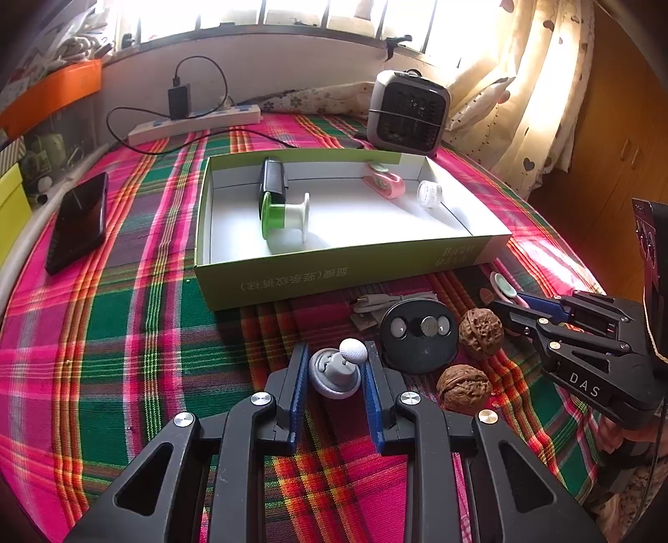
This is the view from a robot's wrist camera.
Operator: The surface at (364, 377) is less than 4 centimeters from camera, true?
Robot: No
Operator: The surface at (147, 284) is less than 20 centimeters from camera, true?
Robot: Yes
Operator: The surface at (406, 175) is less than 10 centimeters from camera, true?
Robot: No
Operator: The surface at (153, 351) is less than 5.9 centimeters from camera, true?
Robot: No
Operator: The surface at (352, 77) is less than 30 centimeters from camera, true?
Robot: No
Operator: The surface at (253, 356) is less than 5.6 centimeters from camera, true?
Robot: No
